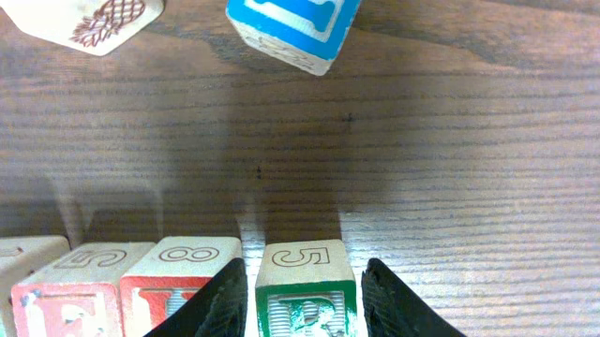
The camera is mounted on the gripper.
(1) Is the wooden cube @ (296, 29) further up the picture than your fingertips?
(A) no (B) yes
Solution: B
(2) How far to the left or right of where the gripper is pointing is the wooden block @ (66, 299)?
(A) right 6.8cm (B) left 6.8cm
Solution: B
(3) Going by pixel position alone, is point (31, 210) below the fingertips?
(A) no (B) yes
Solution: A
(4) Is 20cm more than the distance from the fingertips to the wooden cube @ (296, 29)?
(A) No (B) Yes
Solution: B
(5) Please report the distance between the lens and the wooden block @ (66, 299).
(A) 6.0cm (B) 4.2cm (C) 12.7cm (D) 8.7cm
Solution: D
